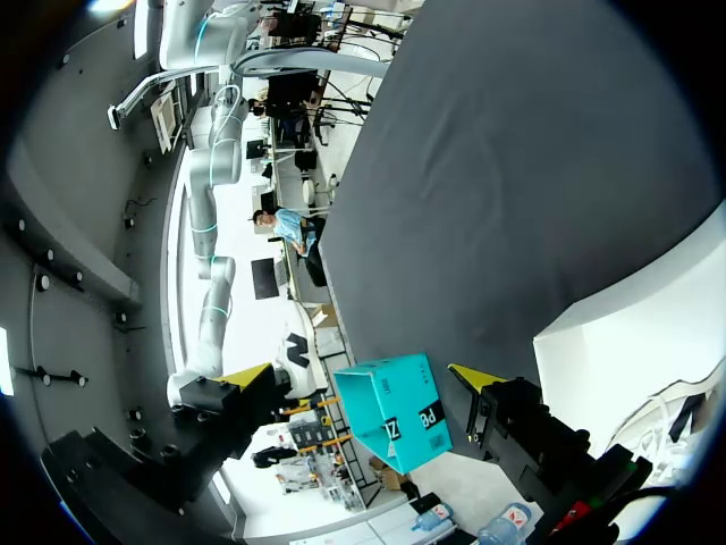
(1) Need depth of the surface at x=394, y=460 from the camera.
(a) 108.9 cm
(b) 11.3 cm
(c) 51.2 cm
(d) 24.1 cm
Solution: (c) 51.2 cm
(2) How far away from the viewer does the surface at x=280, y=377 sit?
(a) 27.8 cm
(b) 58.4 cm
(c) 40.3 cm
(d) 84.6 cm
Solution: (b) 58.4 cm
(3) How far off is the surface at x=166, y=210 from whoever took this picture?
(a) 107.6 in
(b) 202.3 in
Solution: (a) 107.6 in
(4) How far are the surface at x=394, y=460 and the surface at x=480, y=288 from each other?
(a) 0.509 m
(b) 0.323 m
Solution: (a) 0.509 m
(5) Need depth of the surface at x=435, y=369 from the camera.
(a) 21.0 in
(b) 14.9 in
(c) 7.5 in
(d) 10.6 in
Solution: (a) 21.0 in
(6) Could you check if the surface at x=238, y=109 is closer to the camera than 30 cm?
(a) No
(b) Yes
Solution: (a) No
